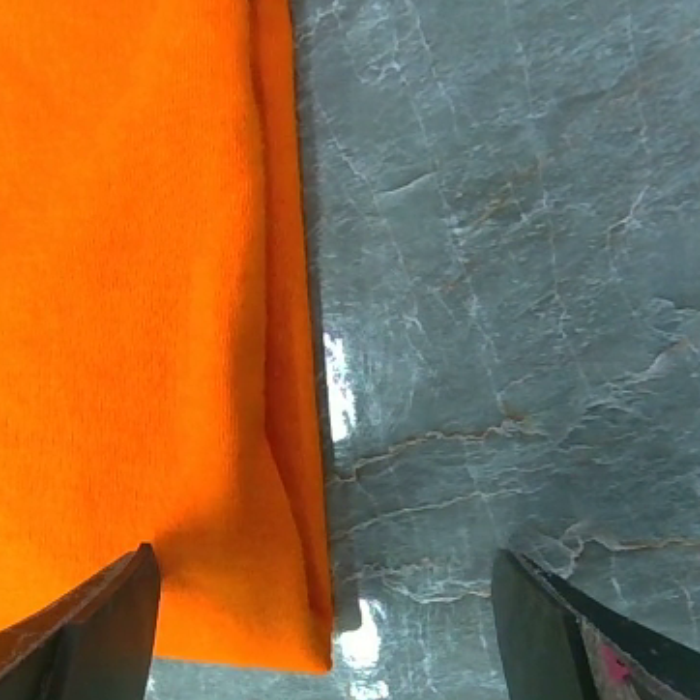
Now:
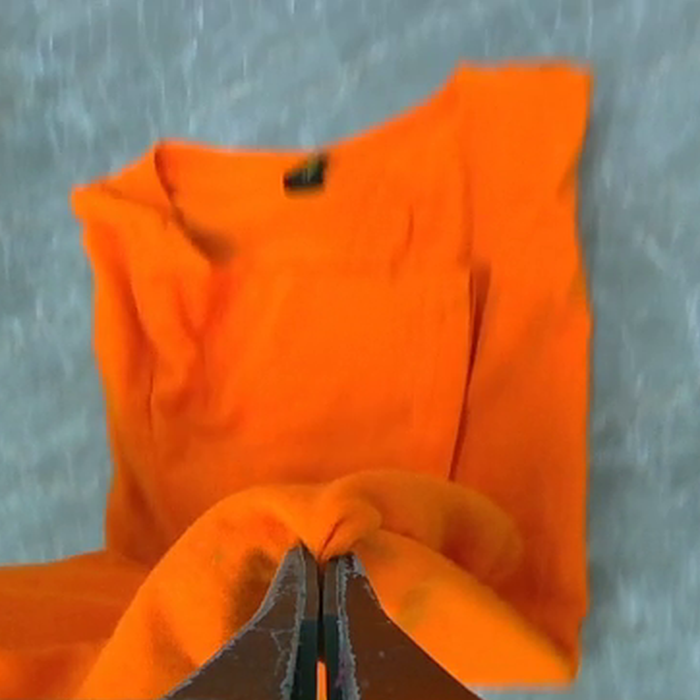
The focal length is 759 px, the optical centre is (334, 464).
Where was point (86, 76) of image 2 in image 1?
out of view
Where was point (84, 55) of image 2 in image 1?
out of view
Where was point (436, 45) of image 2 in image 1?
out of view
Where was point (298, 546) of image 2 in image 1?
moved
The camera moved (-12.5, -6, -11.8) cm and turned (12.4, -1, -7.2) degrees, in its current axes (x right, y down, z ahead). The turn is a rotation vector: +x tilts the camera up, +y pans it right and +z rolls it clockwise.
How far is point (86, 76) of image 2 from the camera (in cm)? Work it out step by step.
Same point in image 1: out of view, so can't triangulate
Depth by eye ~ 38.0 cm
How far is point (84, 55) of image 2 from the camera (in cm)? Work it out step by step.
Same point in image 1: out of view, so can't triangulate
Depth by eye ~ 38.1 cm
